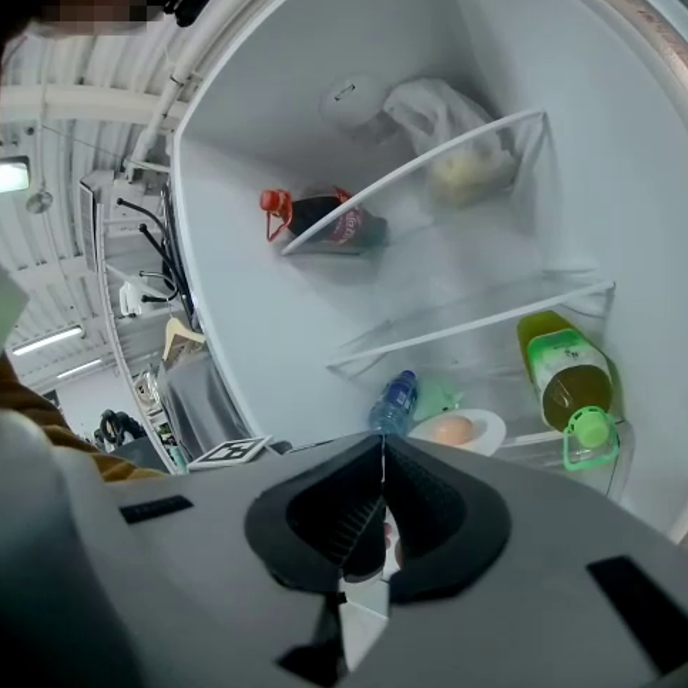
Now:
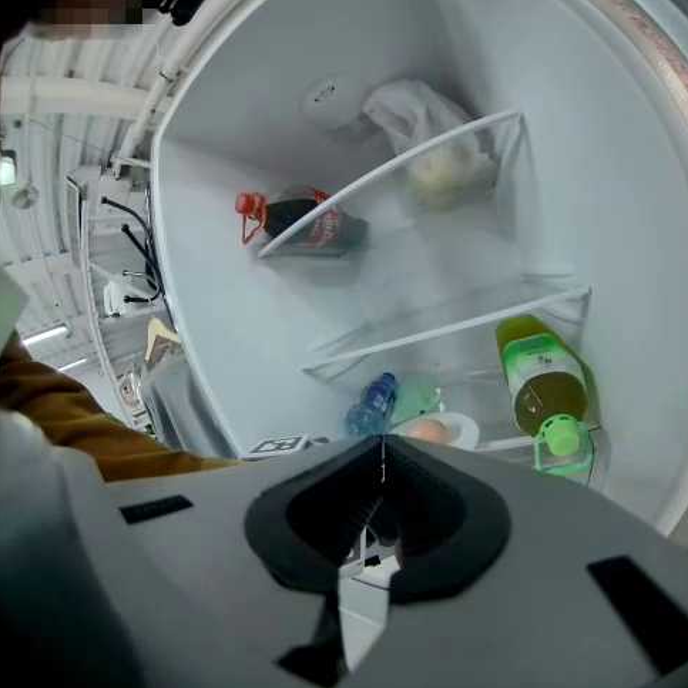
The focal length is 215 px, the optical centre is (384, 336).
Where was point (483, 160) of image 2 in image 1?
[504, 157]
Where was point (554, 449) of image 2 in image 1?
[584, 441]
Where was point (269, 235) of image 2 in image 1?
[293, 233]
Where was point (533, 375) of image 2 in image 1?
[561, 368]
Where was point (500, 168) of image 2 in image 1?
[521, 165]
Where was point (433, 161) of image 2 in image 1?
[455, 159]
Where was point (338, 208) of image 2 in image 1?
[360, 206]
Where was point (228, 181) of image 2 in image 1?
[250, 180]
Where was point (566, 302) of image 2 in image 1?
[589, 297]
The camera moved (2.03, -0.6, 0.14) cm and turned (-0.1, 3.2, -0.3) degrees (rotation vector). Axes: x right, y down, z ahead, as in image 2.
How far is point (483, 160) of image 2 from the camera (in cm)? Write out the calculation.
Same point in image 1: (504, 157)
Lens distortion: too large to triangulate
Estimated depth ≈ 25.7 cm
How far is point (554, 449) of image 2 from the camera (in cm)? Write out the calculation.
Same point in image 1: (584, 441)
Lens distortion: too large to triangulate
Estimated depth ≈ 15.7 cm
